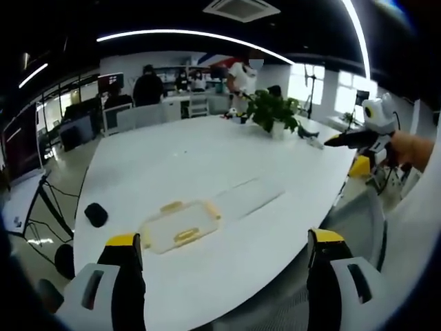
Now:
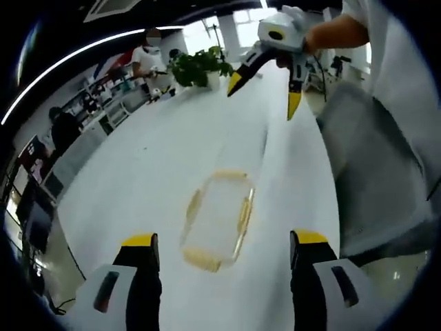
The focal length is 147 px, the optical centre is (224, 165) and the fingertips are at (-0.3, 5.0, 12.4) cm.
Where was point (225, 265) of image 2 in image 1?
[153, 251]
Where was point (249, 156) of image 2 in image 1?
[237, 208]
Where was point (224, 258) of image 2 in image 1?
[155, 247]
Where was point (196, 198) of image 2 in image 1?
[174, 205]
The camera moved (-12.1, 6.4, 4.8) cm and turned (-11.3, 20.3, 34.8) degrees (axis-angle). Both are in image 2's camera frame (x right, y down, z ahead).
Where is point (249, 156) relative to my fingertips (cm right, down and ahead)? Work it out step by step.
Same point in image 1: (237, 208)
Lens distortion: small
Corrected for the turn = (237, 208) rotated by (11.3, -20.3, -34.8) degrees = (201, 180)
Parallax in x = 201 - 249 = -48 px
Pixels from centre = 201 - 224 = -23 px
Depth = (focal length × move right - pixels from centre × move ahead) / parallax = (147 × (-12.1) - (-23) × 4.8) / (-48) = (-1778.7 - (-110.4)) / (-48) = -1668.3 / (-48) = 34.8 cm
Right of the camera ≈ 6.0 cm
Down from the camera ≈ -2.3 cm
Offset = (right, down, depth) - fingertips = (6.0, -2.3, 34.8) - (-0.3, 5.0, 12.4) = (6.3, -7.3, 22.4) cm
If I closed now, would that point be between the fingertips? no
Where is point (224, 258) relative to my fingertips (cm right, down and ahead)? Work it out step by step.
Same point in image 1: (155, 247)
Lens distortion: large, but it has little effect on this depth
Corrected for the turn = (155, 247) rotated by (11.3, -20.3, -34.8) degrees = (155, 265)
Parallax in x = 155 - 224 = -69 px
Pixels from centre = 155 - 224 = -69 px
Depth = (focal length × move right - pixels from centre × move ahead) / parallax = (147 × (-12.1) - (-69) × 4.8) / (-69) = (-1778.7 - (-331.2)) / (-69) = -1447.5 / (-69) = 21.0 cm
Right of the camera ≈ 0.1 cm
Down from the camera ≈ 15.6 cm
Offset = (right, down, depth) - fingertips = (0.1, 15.6, 21.0) - (-0.3, 5.0, 12.4) = (0.4, 10.6, 8.6) cm
If I closed now, would that point be between the fingertips? no
